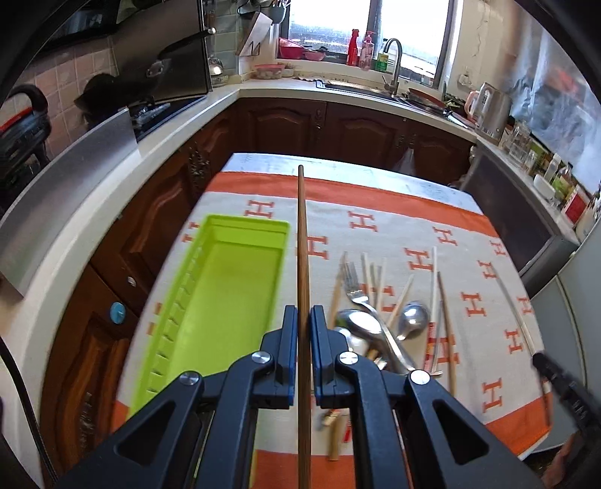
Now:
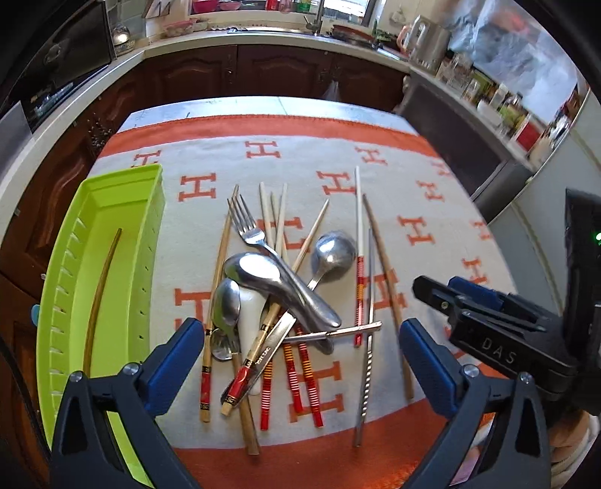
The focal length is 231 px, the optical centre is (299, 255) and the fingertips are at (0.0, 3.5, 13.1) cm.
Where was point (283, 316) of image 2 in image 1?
[378, 359]
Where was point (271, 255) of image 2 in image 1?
[372, 314]
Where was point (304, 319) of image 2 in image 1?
[391, 363]
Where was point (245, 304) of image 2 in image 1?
[355, 347]
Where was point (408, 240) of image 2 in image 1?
[466, 312]
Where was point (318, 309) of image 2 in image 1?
[402, 358]
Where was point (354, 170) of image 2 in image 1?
[432, 250]
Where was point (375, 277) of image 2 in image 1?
[440, 338]
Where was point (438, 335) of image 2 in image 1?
[477, 388]
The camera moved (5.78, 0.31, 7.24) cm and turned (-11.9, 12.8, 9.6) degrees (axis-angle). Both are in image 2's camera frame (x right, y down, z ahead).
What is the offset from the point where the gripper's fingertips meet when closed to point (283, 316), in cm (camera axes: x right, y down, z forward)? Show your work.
Same point in image 1: (378, 359)
Lens distortion: too large to triangulate
Depth ≈ 17.7 cm
Right of the camera = (x - centre x) × depth / focal length = (283 - 299) × 17.7 / 231 = -1.2 cm
Down from the camera = (y - centre y) × depth / focal length = (316 - 255) × 17.7 / 231 = 4.7 cm
From the fingertips = (right, down, depth) - fingertips = (-1.2, 4.7, 17.7) - (0.0, 3.5, 13.1) = (-1.2, 1.2, 4.6) cm
If I closed now, would that point be between the fingertips? no
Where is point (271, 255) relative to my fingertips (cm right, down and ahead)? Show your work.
Same point in image 1: (372, 314)
Lens distortion: too large to triangulate
Depth ≈ 20.8 cm
Right of the camera = (x - centre x) × depth / focal length = (271 - 299) × 20.8 / 231 = -2.5 cm
Down from the camera = (y - centre y) × depth / focal length = (255 - 255) × 20.8 / 231 = 0.0 cm
From the fingertips = (right, down, depth) - fingertips = (-2.5, 0.0, 20.8) - (0.0, 3.5, 13.1) = (-2.5, -3.5, 7.7) cm
If I closed now, would that point be between the fingertips? no
